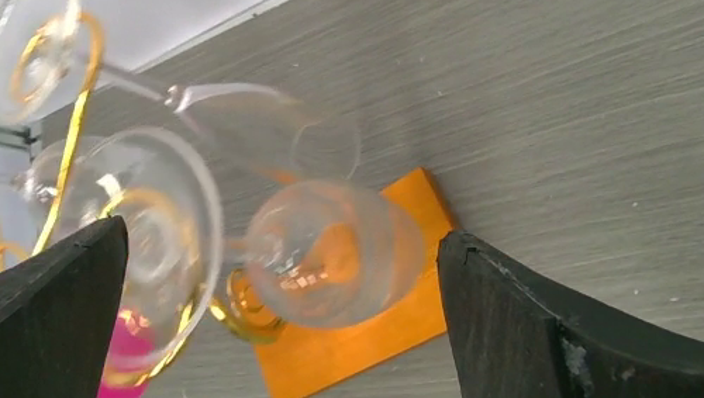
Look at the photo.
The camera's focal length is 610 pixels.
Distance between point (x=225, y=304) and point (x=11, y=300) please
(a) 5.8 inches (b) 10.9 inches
b

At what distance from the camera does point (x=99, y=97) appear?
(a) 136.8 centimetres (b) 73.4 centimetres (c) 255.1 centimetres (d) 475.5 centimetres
b

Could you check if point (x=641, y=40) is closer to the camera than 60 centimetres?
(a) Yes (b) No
a

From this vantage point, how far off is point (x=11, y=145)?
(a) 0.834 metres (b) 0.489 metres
a

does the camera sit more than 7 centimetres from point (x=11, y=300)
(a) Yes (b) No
a

